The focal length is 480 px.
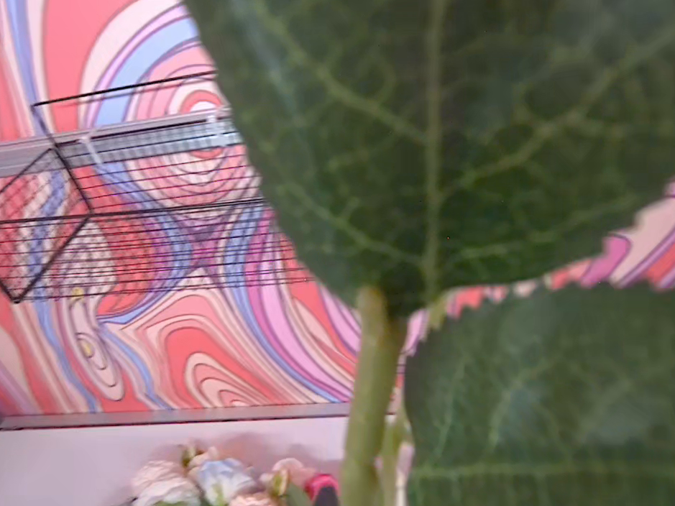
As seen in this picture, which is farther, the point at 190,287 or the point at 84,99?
the point at 190,287

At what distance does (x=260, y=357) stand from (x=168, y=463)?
182 mm

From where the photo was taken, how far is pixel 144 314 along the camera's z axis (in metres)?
0.733

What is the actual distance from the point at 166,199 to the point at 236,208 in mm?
90

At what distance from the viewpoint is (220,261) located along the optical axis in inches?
26.17

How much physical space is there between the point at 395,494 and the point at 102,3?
1.831 feet

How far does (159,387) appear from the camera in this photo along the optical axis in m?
0.819

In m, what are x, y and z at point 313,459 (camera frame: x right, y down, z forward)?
(-0.034, 0.277, 0.705)

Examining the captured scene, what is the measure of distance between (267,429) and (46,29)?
1.896ft

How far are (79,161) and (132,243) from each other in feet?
0.454

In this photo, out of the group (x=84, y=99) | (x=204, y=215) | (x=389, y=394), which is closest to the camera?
(x=389, y=394)

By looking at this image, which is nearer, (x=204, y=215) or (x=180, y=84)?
(x=180, y=84)

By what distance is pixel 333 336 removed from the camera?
71.6cm

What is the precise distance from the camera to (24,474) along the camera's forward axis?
0.788m

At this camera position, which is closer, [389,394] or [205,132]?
[389,394]

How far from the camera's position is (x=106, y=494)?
0.730 metres

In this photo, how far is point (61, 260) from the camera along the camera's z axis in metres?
0.692

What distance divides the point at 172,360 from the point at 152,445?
130 millimetres

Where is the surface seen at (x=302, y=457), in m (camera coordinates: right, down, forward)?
(-0.051, 0.276, 0.710)

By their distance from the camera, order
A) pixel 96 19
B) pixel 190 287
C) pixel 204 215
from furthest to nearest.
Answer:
pixel 190 287 > pixel 204 215 > pixel 96 19

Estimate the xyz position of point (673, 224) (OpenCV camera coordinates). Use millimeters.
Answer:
(388, -32, 549)

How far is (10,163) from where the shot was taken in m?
0.575

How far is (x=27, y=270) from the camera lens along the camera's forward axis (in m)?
0.706
